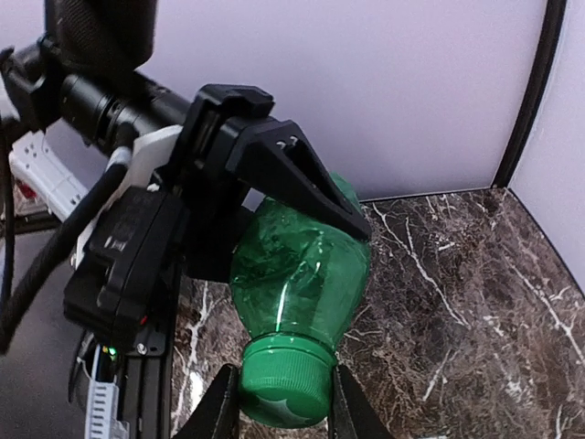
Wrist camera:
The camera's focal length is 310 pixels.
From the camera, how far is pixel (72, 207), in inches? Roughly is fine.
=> Its depth is about 12 inches.
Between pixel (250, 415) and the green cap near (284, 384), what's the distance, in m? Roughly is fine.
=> 0.02 metres or so.
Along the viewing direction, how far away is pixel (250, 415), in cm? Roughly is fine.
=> Close to 9 centimetres.
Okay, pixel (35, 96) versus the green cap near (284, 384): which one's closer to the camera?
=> It looks like the green cap near (284, 384) is nearer.
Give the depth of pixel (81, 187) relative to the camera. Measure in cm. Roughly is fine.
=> It's 34 centimetres away.
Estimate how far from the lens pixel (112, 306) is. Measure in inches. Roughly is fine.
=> Pixel (112, 306) sits about 3 inches away.
